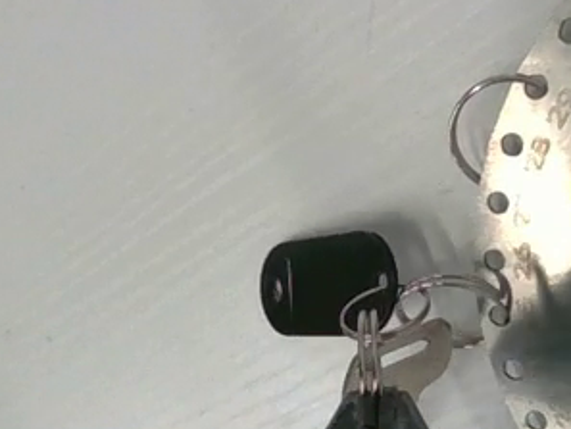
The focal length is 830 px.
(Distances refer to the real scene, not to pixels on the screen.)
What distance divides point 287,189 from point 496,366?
6.4cm

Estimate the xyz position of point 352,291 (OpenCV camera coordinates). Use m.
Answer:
(0.015, 0.016, 0.176)

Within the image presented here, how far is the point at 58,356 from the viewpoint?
26.5cm

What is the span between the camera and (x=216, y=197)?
21.3 cm

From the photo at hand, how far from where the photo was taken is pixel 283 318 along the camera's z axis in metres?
0.19

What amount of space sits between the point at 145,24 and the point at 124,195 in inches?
1.80

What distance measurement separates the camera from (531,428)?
166 mm

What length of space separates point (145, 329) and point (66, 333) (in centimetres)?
3.6

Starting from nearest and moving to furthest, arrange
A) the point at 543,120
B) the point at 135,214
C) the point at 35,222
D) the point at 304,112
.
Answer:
1. the point at 543,120
2. the point at 304,112
3. the point at 135,214
4. the point at 35,222

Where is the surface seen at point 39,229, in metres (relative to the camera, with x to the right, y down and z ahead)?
(-0.073, 0.005, 0.261)

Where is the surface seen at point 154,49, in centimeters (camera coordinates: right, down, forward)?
(-3.2, -4.1, 21.9)

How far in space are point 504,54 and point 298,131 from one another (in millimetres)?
53

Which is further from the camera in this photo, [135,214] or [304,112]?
[135,214]

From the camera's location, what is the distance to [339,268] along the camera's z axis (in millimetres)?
177

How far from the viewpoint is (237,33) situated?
0.659 ft

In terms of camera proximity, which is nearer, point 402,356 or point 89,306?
point 402,356

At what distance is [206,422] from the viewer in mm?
227

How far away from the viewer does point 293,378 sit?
8.06 inches

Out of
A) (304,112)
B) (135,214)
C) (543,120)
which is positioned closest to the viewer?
(543,120)

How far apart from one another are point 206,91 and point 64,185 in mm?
63

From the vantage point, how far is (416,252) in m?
0.18
